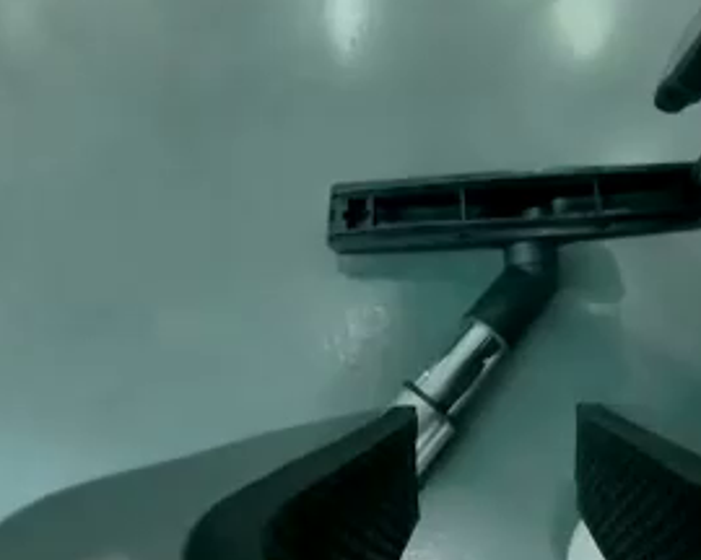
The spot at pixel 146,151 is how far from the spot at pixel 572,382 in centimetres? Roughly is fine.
39cm
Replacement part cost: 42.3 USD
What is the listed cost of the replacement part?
42.3 USD
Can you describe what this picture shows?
Two dark, textured gripper fingers point towards a long black vacuum-style floor head on a shiny metal tube, lying on a smooth, glossy greenish-grey surface.
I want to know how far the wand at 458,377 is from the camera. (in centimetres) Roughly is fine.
23cm
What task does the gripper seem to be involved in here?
It seems to be handling or reaching for a vacuum cleaner attachment on a smooth surface.
